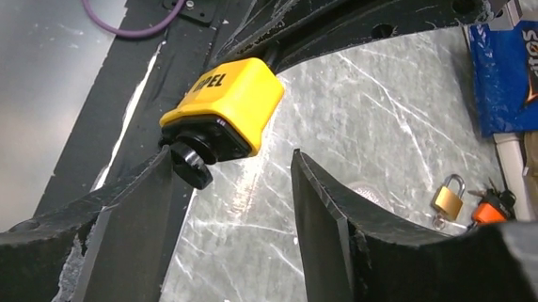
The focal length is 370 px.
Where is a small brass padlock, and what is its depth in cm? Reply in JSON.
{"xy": [447, 202], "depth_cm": 49.9}
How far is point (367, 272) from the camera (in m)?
0.06
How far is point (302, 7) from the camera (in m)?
0.16
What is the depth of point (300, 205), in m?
0.12
